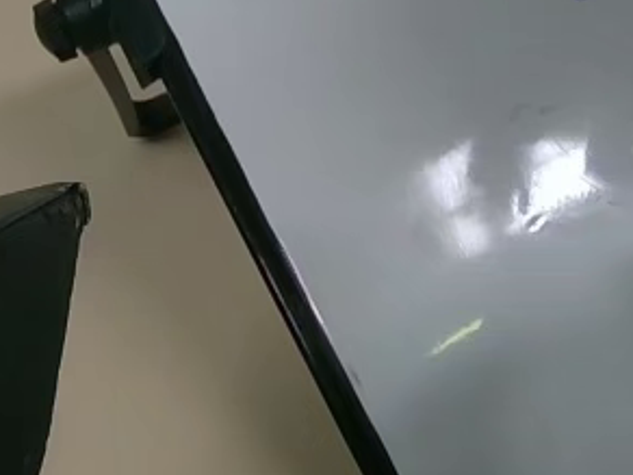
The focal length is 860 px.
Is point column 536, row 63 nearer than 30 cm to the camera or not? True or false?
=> True
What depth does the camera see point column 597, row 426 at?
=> 13.7 cm
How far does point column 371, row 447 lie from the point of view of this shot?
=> 13.6 cm
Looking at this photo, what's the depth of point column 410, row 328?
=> 14.0 cm
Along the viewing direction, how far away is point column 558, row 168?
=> 14.6 cm
